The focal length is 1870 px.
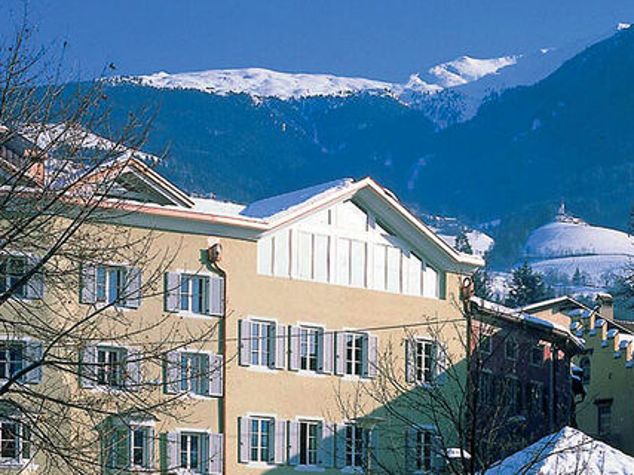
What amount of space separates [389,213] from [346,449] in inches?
324

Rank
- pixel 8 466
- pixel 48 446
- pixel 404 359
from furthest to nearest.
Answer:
pixel 404 359 → pixel 8 466 → pixel 48 446

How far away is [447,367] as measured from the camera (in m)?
62.8

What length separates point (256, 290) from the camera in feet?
197

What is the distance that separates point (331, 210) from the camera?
6268 cm

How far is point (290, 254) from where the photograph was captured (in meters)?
61.4

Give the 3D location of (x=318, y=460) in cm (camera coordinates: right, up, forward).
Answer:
(4, -726, 6099)

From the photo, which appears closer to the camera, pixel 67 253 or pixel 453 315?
pixel 67 253

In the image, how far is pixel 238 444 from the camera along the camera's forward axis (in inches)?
2323

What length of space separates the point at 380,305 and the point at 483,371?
9.03 metres

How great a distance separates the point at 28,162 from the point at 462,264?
119 ft

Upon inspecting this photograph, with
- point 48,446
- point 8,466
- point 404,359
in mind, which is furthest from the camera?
point 404,359

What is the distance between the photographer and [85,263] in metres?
33.8

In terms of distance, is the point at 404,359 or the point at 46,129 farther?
the point at 404,359

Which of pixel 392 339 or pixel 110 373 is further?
pixel 392 339

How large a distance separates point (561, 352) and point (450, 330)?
48.8 ft

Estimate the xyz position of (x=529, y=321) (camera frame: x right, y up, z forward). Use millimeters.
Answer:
(8264, -3260, 73164)

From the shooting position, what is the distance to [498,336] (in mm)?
70125

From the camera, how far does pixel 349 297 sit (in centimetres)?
6265

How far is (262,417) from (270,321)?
3.11m

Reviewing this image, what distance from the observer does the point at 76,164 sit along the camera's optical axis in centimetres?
3307

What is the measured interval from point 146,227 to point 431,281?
1253 cm

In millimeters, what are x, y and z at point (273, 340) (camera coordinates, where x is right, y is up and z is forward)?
(-1390, -3323, 60269)
